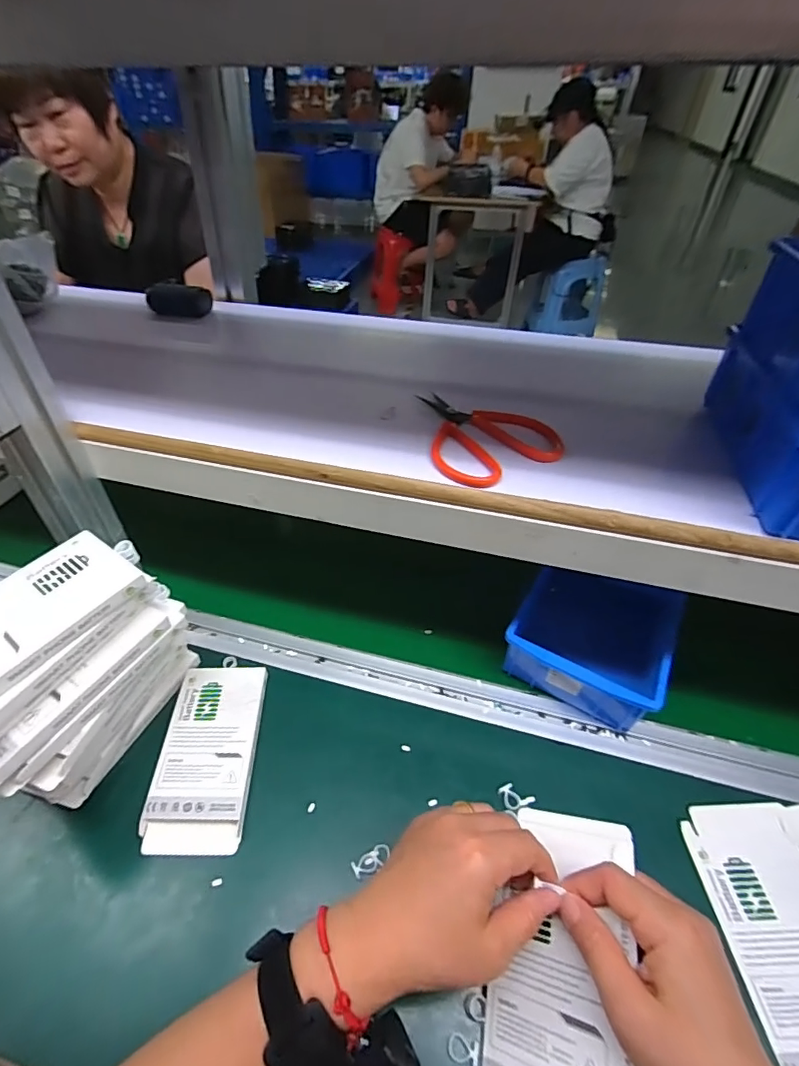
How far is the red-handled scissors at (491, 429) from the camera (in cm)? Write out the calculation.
Opposite edges: (420, 402), (558, 434)
Actual span across the view ~ 11.1 cm
Span in pixels = sqrt((558 - 420)**2 + (434 - 402)**2) = 142 px
Focal length ~ 490 px
Distance from the camera = focal length * actual span / span in pixels = 490 * 11.1 / 142 = 38.3 cm
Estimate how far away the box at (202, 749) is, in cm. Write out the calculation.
Opposite edges: (217, 668), (186, 856)
Actual span across the view ~ 16.6 cm
Span in pixels = sqrt((217 - 186)**2 + (856 - 668)**2) = 191 px
Distance from the camera = focal length * actual span / span in pixels = 490 * 16.6 / 191 = 42.6 cm
